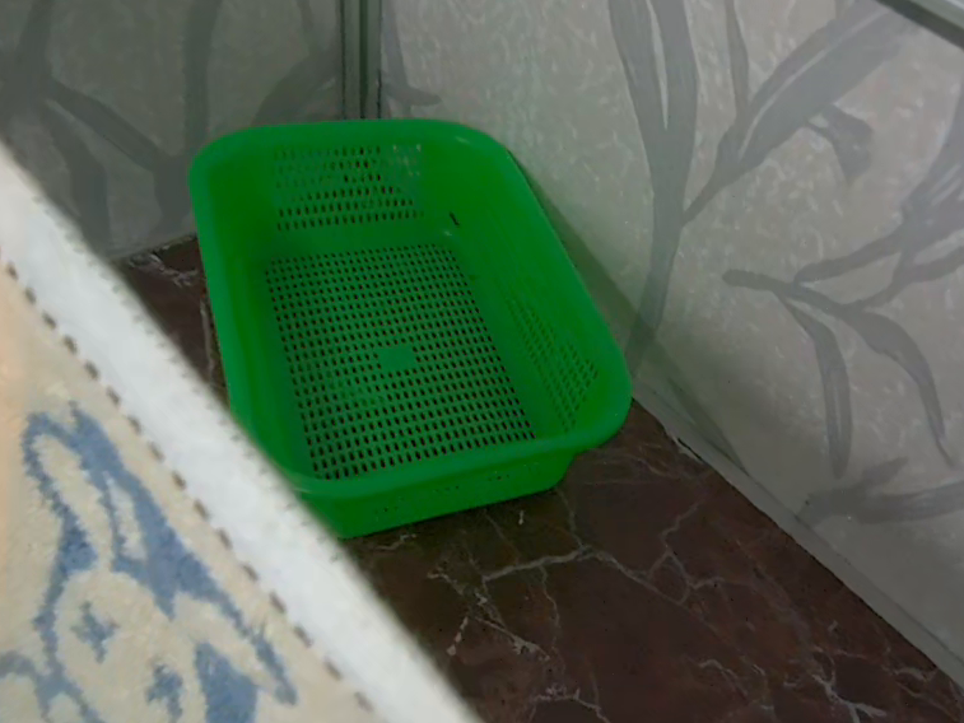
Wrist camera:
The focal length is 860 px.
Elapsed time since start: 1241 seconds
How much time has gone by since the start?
1241 seconds
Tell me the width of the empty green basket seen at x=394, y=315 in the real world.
About 26.8 centimeters across.
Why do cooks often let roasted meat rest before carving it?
Resting helps the meat hold on to its juices when it is cut.
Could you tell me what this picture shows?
An empty green plastic basket with holes sits on a dark reddish-brown marbled surface in a corner between pale patterned walls, with a cream and blue fabric item in the foreground.
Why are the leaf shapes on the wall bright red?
They're grey, not red.
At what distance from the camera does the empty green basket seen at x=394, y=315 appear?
Its depth is about 74.6 centimeters.
